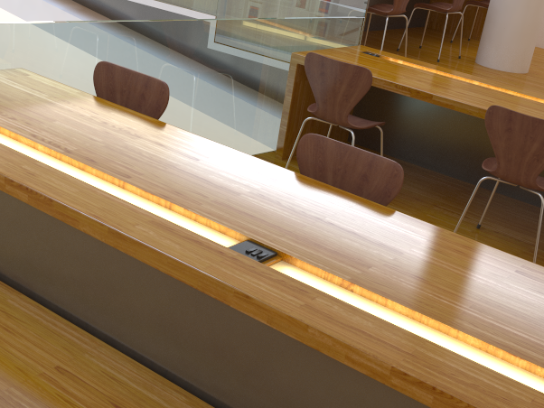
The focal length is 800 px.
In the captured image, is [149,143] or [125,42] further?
[125,42]

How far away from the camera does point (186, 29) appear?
3.82m

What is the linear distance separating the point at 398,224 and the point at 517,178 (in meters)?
1.49

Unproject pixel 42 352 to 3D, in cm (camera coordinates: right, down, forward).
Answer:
(-55, 36, 193)

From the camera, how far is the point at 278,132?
4645 mm

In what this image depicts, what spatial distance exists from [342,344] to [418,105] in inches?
134

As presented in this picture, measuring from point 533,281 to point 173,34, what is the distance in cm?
231

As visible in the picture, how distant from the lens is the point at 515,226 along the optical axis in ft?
13.5

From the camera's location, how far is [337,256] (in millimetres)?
1947

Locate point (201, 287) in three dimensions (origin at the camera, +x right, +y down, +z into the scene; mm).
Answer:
(-155, 185, 1775)

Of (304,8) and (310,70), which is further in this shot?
(304,8)

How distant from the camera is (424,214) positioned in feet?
13.4

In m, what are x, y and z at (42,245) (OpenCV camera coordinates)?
(-0.60, 0.11, 2.10)

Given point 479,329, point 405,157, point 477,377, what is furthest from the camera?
point 405,157

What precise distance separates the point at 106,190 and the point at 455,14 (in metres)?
6.34

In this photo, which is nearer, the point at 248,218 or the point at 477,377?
the point at 477,377

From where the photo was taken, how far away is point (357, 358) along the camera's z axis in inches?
61.6

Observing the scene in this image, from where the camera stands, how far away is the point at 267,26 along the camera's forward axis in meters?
4.25

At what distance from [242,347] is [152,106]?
4.75 feet

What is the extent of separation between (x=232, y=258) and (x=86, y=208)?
41cm

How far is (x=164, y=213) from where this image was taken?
82.4 inches

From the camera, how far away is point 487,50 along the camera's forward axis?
20.7ft

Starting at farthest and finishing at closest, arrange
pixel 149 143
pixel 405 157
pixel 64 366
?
1. pixel 405 157
2. pixel 149 143
3. pixel 64 366
